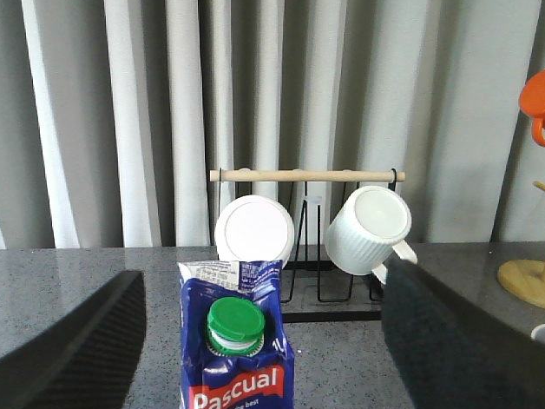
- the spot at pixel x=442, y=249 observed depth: 74.8 cm
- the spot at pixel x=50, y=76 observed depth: 58.0 cm
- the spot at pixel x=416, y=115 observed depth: 67.8 cm
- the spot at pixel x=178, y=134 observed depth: 62.7 cm
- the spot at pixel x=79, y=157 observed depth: 64.1 cm
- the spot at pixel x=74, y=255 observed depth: 67.8 cm
